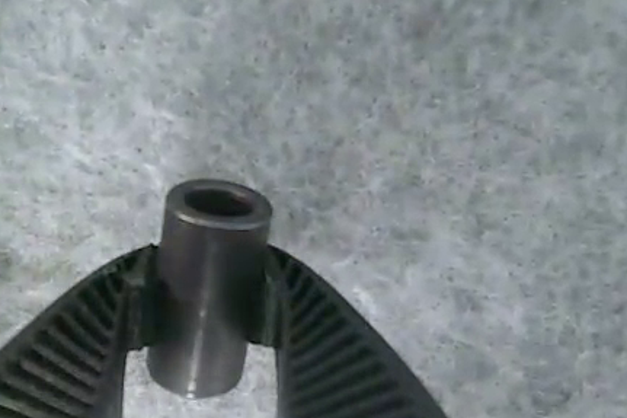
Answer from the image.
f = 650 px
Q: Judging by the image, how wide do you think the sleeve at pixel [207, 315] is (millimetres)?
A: Around 20 millimetres
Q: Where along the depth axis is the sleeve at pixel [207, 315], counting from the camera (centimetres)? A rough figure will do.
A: Around 12 centimetres
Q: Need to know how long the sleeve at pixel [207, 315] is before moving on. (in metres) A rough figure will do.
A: Around 0.04 metres
